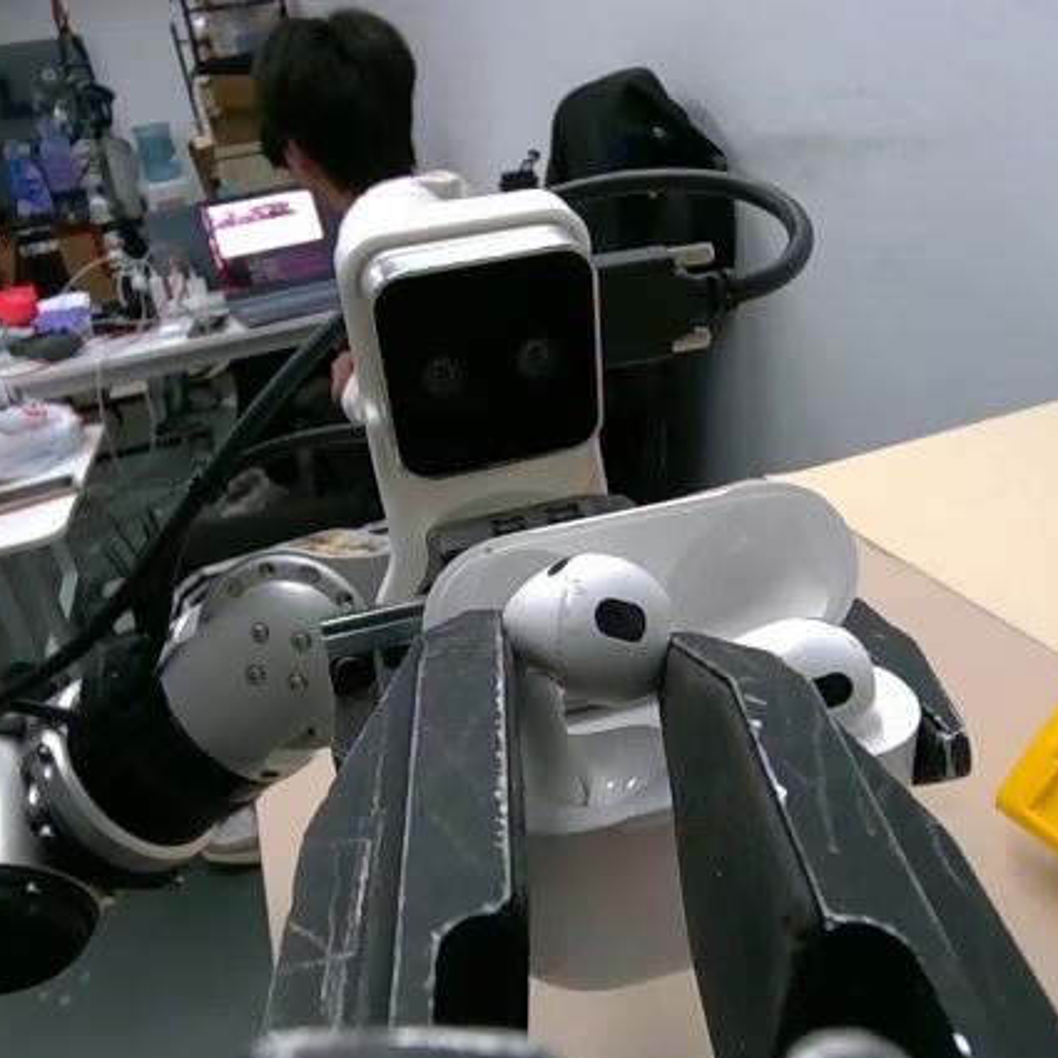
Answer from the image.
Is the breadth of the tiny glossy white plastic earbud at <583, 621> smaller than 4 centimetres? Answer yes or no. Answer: yes
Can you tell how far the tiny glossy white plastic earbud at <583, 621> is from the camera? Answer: 9.6 centimetres
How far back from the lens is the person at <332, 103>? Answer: 122.0 centimetres
